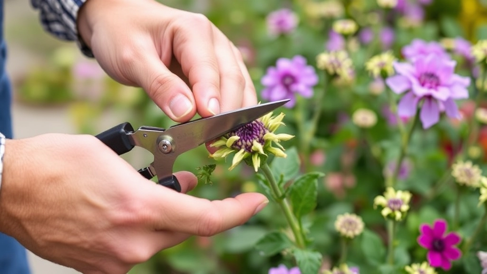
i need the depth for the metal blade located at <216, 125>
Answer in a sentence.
Measured from the camera, the metal blade located at <216, 125> is 0.558 m away.
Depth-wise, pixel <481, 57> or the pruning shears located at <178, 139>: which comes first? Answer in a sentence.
Of pixel <481, 57> and the pruning shears located at <178, 139>, the shallower in depth is the pruning shears located at <178, 139>.
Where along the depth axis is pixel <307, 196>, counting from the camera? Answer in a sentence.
Along the camera's viewing axis, pixel <307, 196> is 0.614 m out.
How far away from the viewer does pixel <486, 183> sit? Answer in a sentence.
The image puts pixel <486, 183> at a depth of 0.620 m.
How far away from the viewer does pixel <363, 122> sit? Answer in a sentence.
Pixel <363, 122> lies at roughly 0.794 m from the camera.
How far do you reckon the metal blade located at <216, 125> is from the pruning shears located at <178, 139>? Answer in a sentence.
The distance of the metal blade located at <216, 125> from the pruning shears located at <178, 139> is about 0.031 m.
